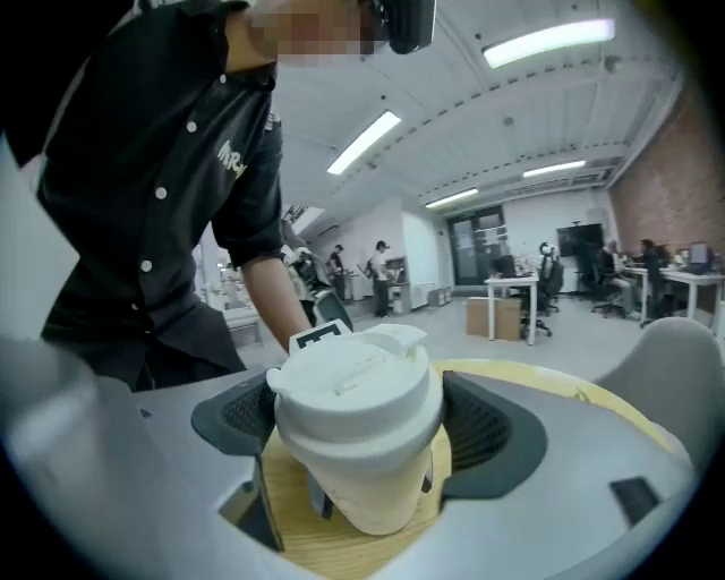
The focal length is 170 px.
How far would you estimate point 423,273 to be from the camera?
14.797 ft

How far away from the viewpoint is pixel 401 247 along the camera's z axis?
13.920 ft

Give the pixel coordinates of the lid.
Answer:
(356, 390)

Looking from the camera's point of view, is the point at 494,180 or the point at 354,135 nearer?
the point at 354,135

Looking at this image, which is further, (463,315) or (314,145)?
(463,315)

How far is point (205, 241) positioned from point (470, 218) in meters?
7.07

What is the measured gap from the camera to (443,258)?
17.301ft

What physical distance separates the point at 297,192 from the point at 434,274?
4287mm

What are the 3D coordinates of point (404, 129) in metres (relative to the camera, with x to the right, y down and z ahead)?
(0.691, -2.292, 1.954)

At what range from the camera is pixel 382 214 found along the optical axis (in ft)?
14.88

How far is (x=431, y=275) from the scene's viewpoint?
15.558 ft

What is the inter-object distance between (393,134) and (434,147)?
0.83m

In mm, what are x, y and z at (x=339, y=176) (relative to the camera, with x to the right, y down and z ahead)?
(-372, -2227, 3123)

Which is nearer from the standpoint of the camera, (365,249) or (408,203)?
(408,203)

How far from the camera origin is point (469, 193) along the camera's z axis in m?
3.12

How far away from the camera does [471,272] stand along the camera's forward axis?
510.0 centimetres

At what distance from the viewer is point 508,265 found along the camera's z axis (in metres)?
1.82

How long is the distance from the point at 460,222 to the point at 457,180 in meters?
2.03
